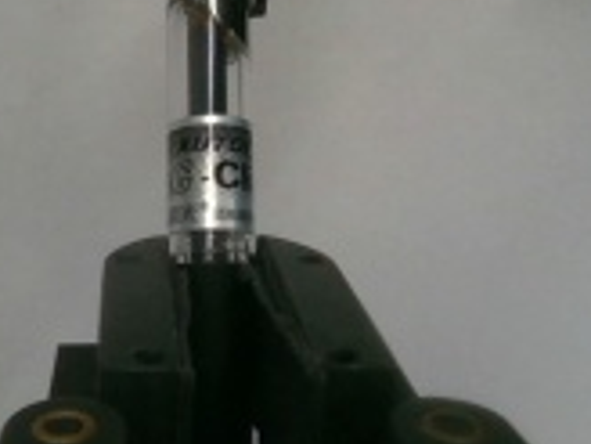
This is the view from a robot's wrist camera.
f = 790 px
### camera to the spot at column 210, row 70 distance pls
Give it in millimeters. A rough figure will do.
Roughly 91 millimetres.

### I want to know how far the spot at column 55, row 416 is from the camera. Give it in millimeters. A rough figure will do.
Roughly 66 millimetres.

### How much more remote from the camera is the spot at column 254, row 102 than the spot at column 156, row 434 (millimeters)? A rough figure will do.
Roughly 113 millimetres.

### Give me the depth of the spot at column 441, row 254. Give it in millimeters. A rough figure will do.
Roughly 188 millimetres.

